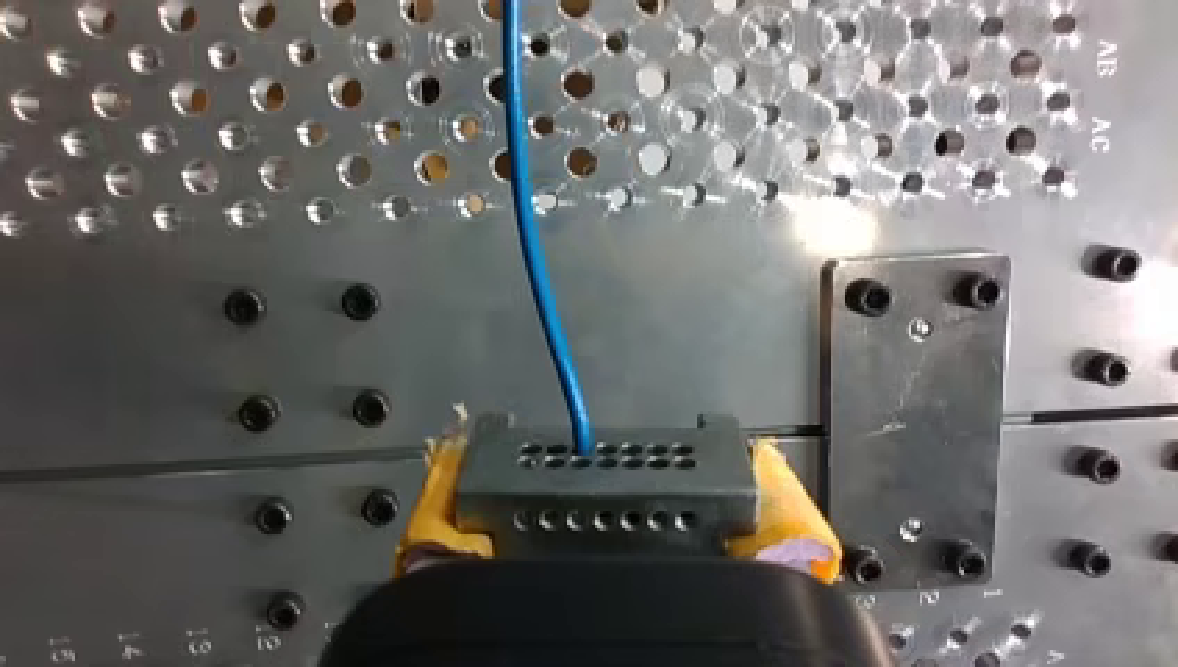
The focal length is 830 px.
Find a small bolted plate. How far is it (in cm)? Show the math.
Location: (915, 357)
Opposite edges: (916, 257), (916, 585)
Size in pixels = 585 - 257 = 328 px
Physical size: about 9.9 cm
Distance from the camera = focal length * physical size / size in pixels = 830 * 9.9 / 328 = 25.1 cm
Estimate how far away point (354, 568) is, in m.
0.246
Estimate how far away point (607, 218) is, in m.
0.229
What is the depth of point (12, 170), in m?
0.218
